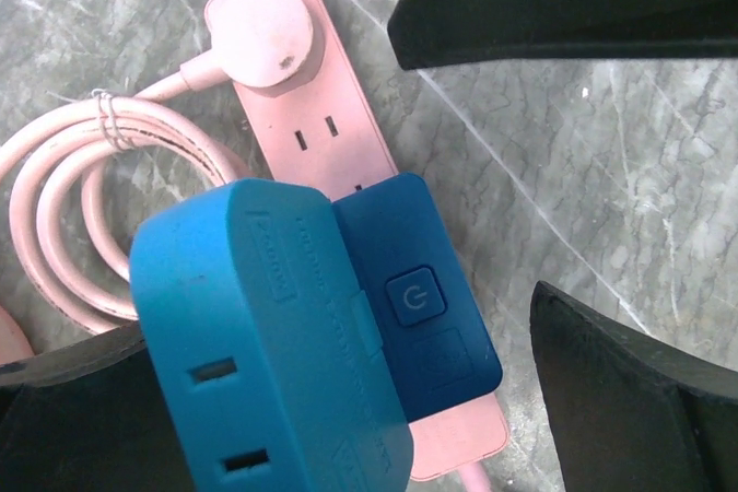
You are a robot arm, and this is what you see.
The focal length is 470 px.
Sideways, where's the blue USB module at (292, 431) compared to the fingertips (m)? 0.010 left
